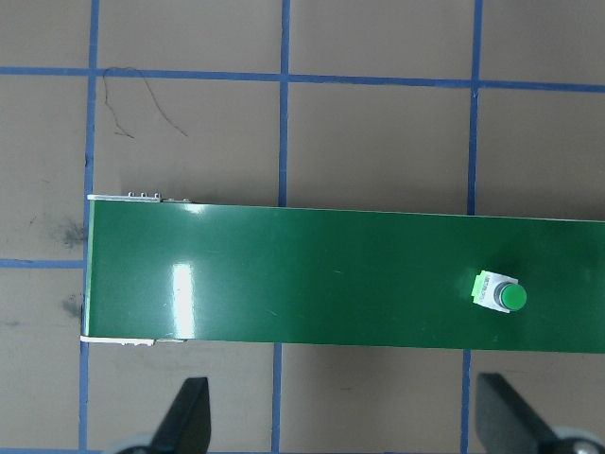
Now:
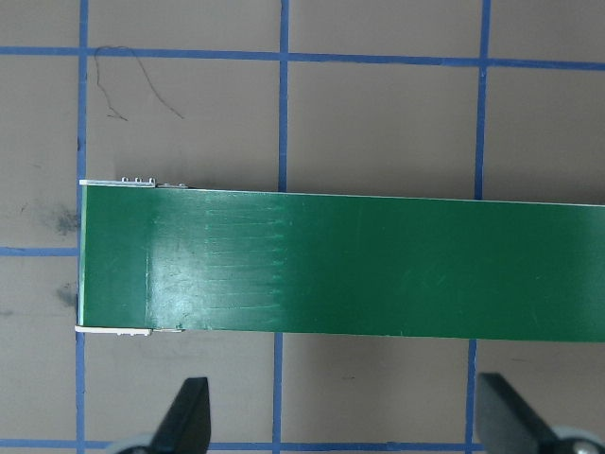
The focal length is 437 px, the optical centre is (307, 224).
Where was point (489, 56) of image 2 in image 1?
[480, 78]
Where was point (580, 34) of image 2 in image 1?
[567, 57]
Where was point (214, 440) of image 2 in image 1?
[213, 448]
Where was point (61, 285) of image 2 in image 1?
[67, 296]
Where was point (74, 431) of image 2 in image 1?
[76, 440]
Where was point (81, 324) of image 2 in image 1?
[86, 334]
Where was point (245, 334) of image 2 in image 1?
[245, 345]
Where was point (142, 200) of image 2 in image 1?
[147, 215]
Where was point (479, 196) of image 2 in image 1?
[472, 211]
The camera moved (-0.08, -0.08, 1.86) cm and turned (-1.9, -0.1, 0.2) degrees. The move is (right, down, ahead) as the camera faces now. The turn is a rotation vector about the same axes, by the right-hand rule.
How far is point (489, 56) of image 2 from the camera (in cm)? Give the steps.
Match in image 1: (480, 78)
Lens distortion: small
Without the rotation = (480, 78) rotated by (1.9, 0.1, -0.2) degrees = (482, 61)
Disparity in x = 482 - 489 = -7 px, too small to triangulate
Depth ≈ 53.3 cm
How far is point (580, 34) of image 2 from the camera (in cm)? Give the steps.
Match in image 1: (567, 57)
Lens distortion: small
Without the rotation = (567, 57) rotated by (1.9, 0.1, -0.2) degrees = (571, 39)
Disparity in x = 571 - 580 = -9 px, too small to triangulate
Depth ≈ 53.4 cm
